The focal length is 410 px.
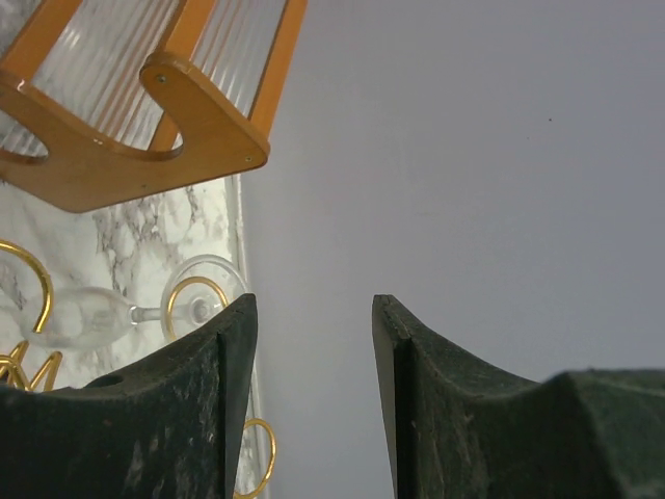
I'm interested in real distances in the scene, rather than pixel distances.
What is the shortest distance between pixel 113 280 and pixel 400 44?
505 millimetres

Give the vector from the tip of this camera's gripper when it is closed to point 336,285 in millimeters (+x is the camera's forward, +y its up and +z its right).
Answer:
(498, -35, 9)

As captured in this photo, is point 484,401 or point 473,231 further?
point 473,231

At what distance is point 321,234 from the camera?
658mm

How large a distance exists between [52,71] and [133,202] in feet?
0.568

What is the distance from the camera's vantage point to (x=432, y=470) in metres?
0.073

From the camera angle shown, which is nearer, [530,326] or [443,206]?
[530,326]

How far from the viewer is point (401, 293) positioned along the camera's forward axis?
593 mm

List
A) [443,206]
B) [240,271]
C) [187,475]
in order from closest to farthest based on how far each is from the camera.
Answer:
[187,475] → [443,206] → [240,271]

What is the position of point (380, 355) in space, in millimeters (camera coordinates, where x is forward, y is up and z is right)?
(129, -33, 15)

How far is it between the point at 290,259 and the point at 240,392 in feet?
1.890

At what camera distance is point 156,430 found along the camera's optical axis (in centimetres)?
6.1

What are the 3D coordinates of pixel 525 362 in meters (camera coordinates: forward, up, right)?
(0.511, -0.139, 0.240)

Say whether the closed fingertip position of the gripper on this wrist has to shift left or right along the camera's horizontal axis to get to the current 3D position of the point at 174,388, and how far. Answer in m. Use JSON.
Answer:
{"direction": "left", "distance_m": 0.022}

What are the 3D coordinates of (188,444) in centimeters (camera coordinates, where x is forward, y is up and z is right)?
(7.5, -3.6, -2.7)

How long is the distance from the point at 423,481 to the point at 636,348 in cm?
49.2

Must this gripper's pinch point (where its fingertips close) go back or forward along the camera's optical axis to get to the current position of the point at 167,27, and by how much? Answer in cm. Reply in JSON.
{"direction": "forward", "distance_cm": 11.8}

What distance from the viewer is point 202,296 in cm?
25.6

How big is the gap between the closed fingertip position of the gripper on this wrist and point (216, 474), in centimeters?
6.9

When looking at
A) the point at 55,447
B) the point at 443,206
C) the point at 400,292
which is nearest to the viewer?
the point at 55,447

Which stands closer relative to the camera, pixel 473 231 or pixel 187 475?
pixel 187 475

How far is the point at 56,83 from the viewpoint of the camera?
476 millimetres

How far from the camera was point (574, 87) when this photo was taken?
0.472 meters

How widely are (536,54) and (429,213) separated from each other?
0.232 m

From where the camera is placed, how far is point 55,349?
450 millimetres

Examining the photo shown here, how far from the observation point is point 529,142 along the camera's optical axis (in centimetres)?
50.0

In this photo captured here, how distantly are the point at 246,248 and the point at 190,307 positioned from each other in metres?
0.492
